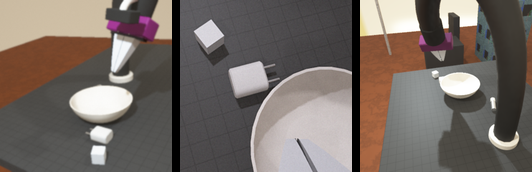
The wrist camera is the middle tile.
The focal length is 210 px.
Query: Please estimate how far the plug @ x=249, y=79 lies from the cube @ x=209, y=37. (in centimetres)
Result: ~7.1 centimetres
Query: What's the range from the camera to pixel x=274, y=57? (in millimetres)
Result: ~289 millimetres
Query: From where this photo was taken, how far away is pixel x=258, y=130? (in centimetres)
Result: ~23.2 centimetres
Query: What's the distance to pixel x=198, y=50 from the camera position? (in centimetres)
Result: ~26.9 centimetres
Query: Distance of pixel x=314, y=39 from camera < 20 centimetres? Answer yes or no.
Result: no
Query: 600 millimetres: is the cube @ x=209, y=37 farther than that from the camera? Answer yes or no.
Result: no
